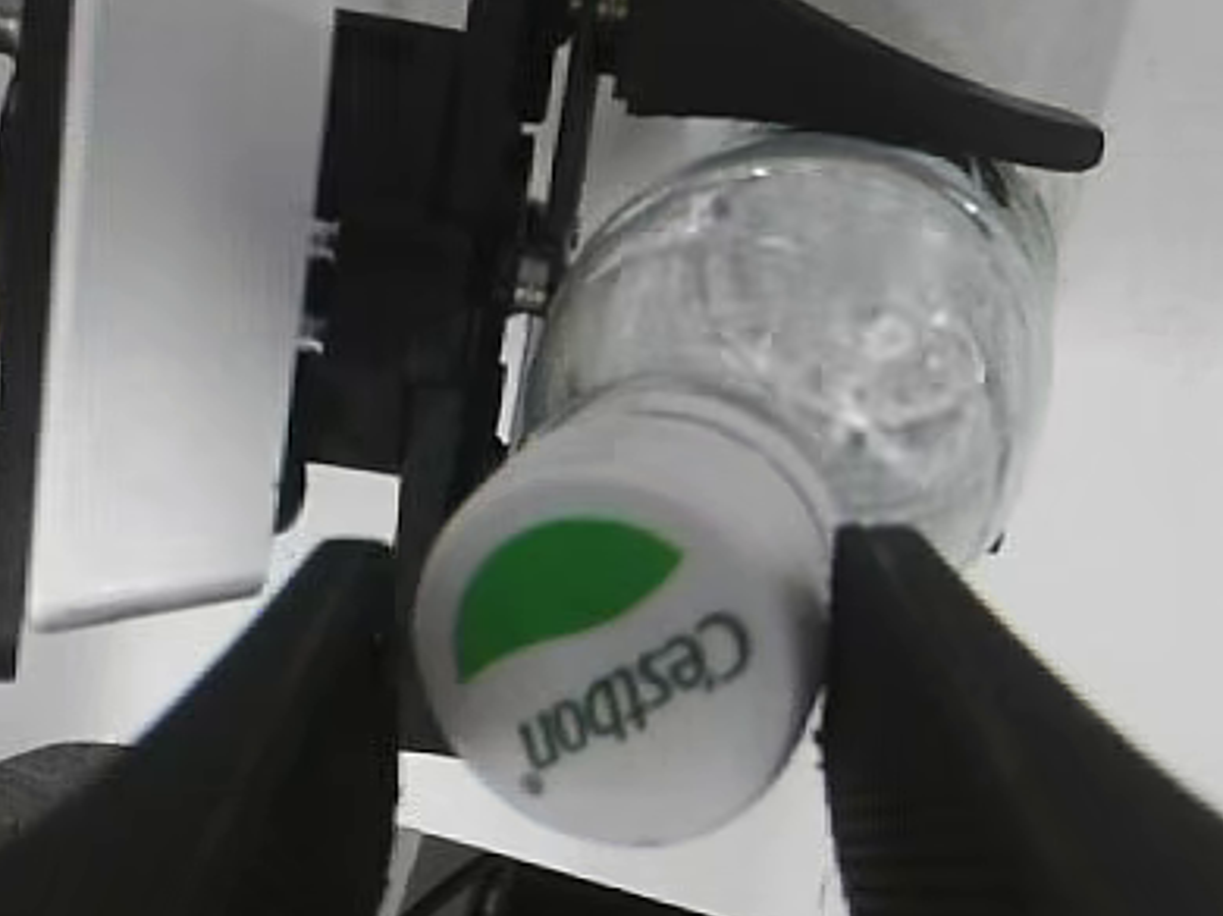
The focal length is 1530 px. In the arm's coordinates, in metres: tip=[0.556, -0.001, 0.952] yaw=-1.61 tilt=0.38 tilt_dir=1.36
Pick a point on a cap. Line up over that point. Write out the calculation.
Cap: at (622, 628)
Where the gripper would land: (622, 633)
Gap right in the image ≈ 0.000 m
Gap up in the image ≈ 0.000 m
Image right, in the arm's axes = (cos(yaw), sin(yaw)) = (cos(-1.61), sin(-1.61)) = (-0.039, -0.999)
Image up, in the arm's axes = (-sin(yaw), cos(yaw)) = (0.999, -0.039)
Move = gap right × image right + gap up × image up = 0.000 × (-0.039, -0.999) + 0.000 × (0.999, -0.039) = (0.000, 0.000) m
Target = tip + move = (0.556, -0.001) + (0.000, 0.000) = (0.556, -0.001) m
Distance to move = √(0.000² + 0.000²) = 0.000 m
Lined up before moving (within 0.02 m)? 0.000 < 0.02, so yes
